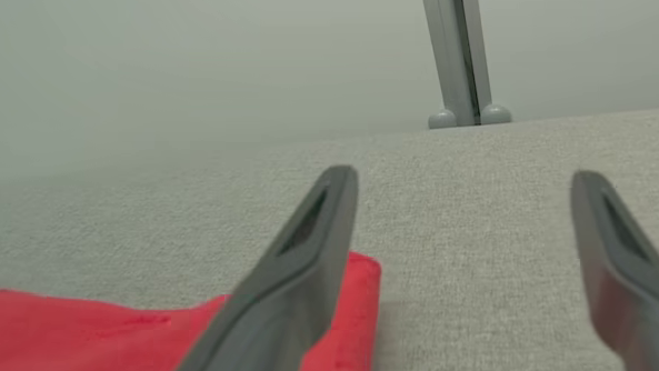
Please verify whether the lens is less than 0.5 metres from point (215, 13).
No
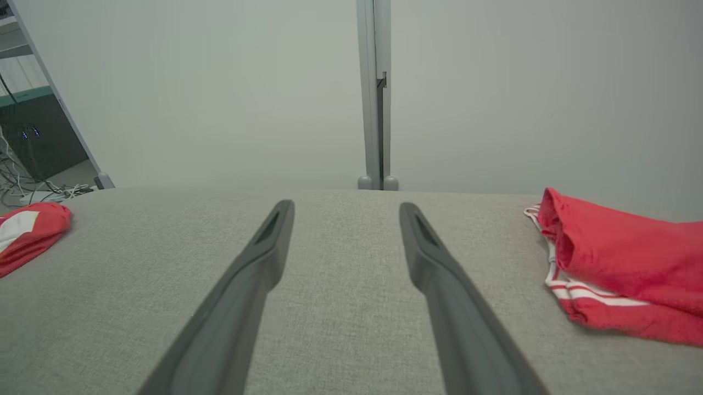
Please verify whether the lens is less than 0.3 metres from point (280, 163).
No
